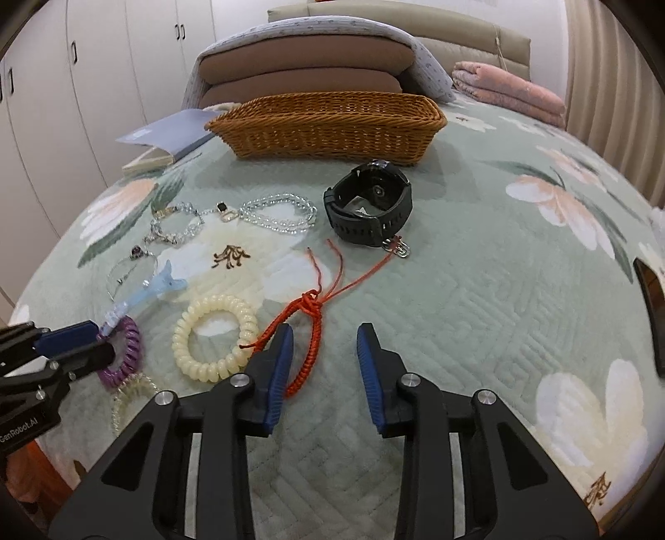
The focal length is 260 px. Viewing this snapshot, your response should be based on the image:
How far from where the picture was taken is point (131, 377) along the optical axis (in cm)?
10.9

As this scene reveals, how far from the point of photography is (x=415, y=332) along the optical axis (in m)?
0.13

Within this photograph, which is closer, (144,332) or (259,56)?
(144,332)

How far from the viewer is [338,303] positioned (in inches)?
5.68

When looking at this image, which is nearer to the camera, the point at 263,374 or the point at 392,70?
the point at 263,374

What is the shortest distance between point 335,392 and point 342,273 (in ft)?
0.24

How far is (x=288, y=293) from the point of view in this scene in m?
0.15

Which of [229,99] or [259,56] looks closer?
[259,56]

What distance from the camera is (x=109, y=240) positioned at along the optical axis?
21.5 cm

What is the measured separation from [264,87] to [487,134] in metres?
0.59

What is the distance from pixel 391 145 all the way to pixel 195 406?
267mm

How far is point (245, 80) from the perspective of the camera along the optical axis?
1.912 ft

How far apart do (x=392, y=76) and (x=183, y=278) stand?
2.469ft

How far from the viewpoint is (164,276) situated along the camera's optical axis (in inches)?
6.20

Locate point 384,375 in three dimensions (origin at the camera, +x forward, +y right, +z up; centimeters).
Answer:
(8.0, 2.0, -3.7)

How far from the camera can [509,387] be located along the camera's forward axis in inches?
3.78

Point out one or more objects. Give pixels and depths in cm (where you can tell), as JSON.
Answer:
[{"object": "red braided bracelet", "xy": [308, 332]}, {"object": "wicker basket", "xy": [328, 129], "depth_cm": 23.9}]

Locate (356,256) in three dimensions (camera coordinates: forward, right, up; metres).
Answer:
(0.171, 0.022, 0.007)
